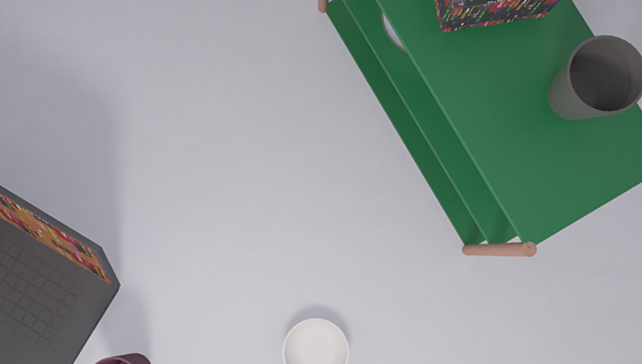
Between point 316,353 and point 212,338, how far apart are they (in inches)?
6.37

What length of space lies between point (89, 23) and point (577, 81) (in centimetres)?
75.3

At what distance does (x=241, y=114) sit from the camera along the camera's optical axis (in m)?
1.06

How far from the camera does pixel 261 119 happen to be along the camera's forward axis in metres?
1.06

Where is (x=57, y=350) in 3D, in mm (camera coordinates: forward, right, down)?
(1010, -400, 256)

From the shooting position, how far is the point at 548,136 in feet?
2.47

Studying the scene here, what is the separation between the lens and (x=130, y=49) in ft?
3.52

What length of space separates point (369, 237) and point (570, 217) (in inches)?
14.40

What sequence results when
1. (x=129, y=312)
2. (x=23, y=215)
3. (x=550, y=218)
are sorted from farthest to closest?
(x=129, y=312) → (x=23, y=215) → (x=550, y=218)

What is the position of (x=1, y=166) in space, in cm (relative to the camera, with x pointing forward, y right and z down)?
(105.1, -50.6, -2.5)

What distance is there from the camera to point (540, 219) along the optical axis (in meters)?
0.74

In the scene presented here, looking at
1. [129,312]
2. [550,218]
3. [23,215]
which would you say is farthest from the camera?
[129,312]

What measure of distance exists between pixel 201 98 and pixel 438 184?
402mm

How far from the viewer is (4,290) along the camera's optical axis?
1.02 meters

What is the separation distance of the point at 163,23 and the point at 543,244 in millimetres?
702

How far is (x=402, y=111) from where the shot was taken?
1.05 m

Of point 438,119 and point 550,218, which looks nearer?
point 550,218

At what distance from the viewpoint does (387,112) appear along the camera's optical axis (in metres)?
1.05

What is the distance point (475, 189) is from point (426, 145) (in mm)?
173

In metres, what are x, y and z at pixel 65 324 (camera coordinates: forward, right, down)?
(1.014, -0.390, 0.217)

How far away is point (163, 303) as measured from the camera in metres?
1.03

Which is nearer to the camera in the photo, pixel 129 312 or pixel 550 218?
pixel 550 218
